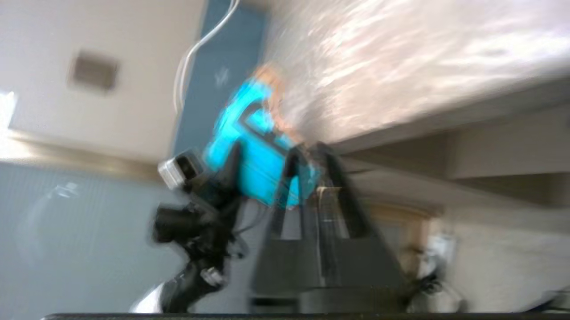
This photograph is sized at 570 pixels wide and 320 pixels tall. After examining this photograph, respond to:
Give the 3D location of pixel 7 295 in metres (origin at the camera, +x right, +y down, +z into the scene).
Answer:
(-0.681, 0.328, 0.687)

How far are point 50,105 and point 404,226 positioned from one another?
1266 millimetres

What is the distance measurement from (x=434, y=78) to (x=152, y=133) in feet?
2.64

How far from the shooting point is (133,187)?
0.81 m

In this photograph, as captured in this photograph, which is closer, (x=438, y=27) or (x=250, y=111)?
(x=438, y=27)

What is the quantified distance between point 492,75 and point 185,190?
378 millimetres

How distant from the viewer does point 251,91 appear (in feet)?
1.23

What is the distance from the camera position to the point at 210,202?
401mm

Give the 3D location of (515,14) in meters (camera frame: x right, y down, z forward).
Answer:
(0.119, -0.077, 0.148)

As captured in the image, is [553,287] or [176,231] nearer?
[176,231]

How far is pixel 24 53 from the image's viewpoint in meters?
0.73

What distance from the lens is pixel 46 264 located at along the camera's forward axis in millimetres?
729

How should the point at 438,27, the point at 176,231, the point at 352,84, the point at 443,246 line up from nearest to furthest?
the point at 438,27
the point at 352,84
the point at 176,231
the point at 443,246

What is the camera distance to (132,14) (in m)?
0.82

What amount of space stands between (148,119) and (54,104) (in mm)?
229

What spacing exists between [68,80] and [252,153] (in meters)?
0.71

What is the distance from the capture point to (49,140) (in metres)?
0.73

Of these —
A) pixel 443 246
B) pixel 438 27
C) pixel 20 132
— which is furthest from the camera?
pixel 443 246

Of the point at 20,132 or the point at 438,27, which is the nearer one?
the point at 438,27

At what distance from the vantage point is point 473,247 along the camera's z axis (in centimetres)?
102.6

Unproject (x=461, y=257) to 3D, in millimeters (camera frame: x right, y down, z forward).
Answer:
(649, 360, 1059)

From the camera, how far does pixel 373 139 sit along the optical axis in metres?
0.27

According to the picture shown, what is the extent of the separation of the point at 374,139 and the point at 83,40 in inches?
34.49
